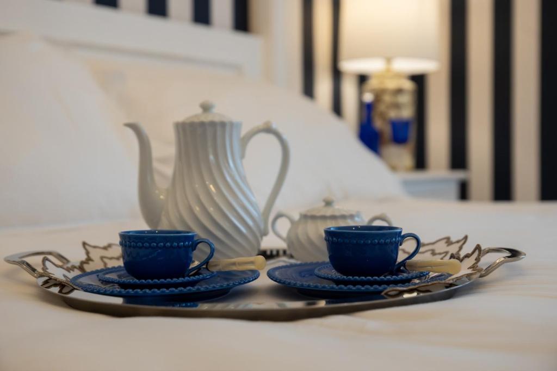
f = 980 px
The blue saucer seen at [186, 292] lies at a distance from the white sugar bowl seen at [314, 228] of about 31.5 centimeters.
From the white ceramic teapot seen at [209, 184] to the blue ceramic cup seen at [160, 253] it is 21.2 centimeters.
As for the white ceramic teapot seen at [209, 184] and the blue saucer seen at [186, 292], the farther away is the white ceramic teapot.
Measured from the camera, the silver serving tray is 106.3 centimeters away.
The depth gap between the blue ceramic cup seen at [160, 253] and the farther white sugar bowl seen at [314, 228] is 22.9 centimeters.
